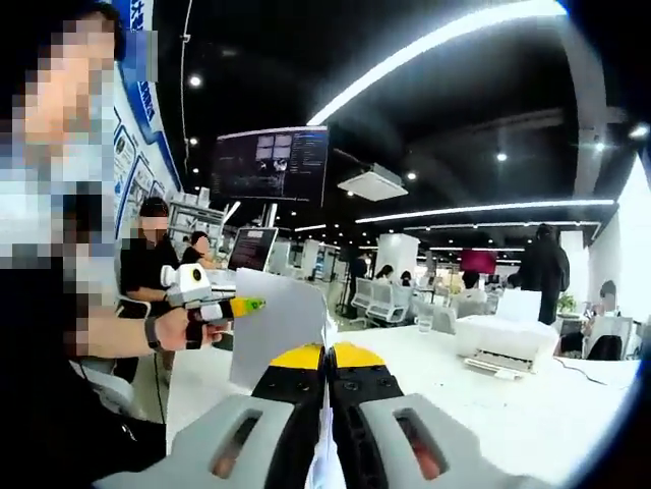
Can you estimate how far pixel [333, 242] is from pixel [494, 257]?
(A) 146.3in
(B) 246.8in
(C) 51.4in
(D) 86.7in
A
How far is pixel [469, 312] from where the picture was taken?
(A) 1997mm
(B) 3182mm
A
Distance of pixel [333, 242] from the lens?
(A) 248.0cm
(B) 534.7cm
B
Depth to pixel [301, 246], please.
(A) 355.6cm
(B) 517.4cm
B
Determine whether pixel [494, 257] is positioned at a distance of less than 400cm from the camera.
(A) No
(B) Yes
B
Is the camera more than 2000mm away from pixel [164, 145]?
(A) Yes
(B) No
A
